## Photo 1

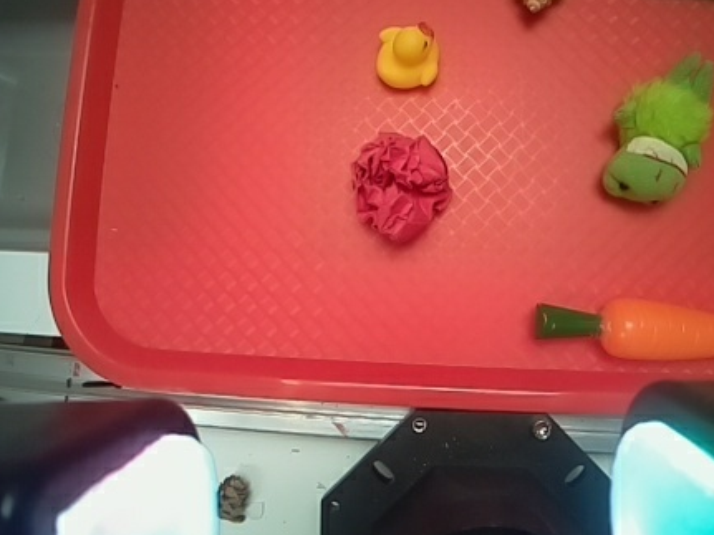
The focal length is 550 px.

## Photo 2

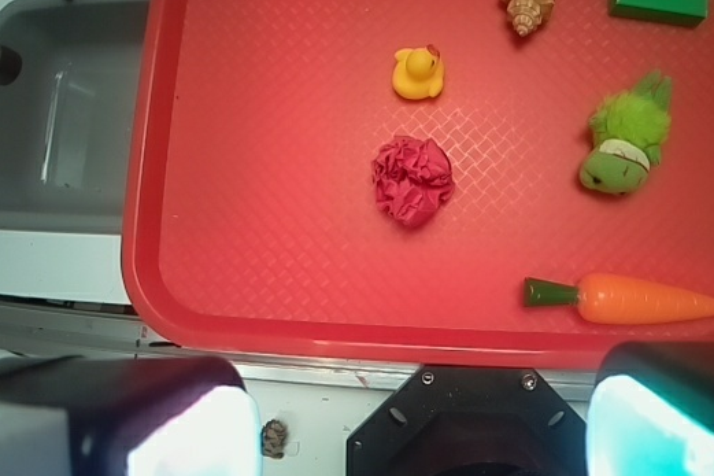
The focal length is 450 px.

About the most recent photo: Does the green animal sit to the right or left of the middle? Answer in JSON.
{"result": "right"}
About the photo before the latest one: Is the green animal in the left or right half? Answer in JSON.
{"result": "right"}
